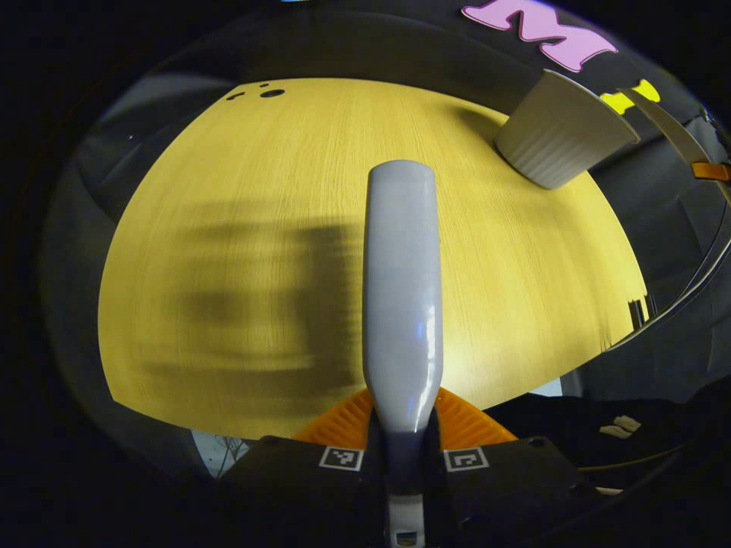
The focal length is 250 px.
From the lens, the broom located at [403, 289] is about 10.2 cm away.
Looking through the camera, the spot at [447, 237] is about 23.6 cm away.
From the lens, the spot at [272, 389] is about 16.4 cm away.
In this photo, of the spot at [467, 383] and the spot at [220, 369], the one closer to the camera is the spot at [220, 369].
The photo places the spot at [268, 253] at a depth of 20.1 cm.
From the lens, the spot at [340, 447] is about 7.4 cm away.
